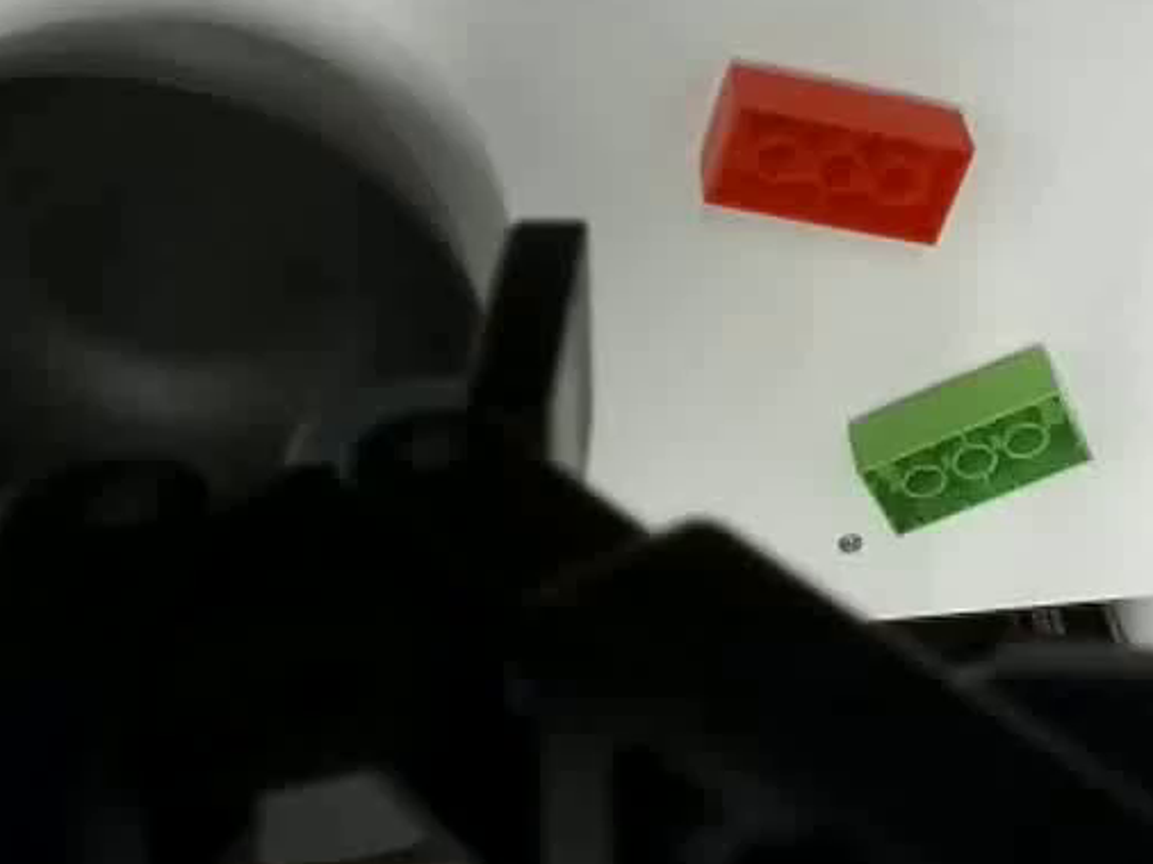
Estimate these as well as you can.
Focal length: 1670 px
**Question:** The green brick located at <967, 436>: how long? Roughly is fine. Reply in plain English.
**Answer:** Around 7 centimeters, longest side.

**Question:** The red-orange brick located at <835, 151>: how long? Roughly is fine. Reply in plain English.
**Answer:** Around 7 centimeters, longest side.

**Question:** Which one's further back, the green brick located at <967, 436> or the red-orange brick located at <835, 151>? Reply in plain English.
**Answer:** Looks like the green brick.

**Question:** I'm about to grab the red-orange brick located at <835, 151>. How wide is it? Roughly is fine. Reply in plain English.
**Answer:** Roughly 4 centimeters.

**Question:** Tell me how far it is between the green brick located at <967, 436> and the red-orange brick located at <835, 151>. Roughly is fine. Reply in plain English.
**Answer:** They're about 12 centimeters apart.

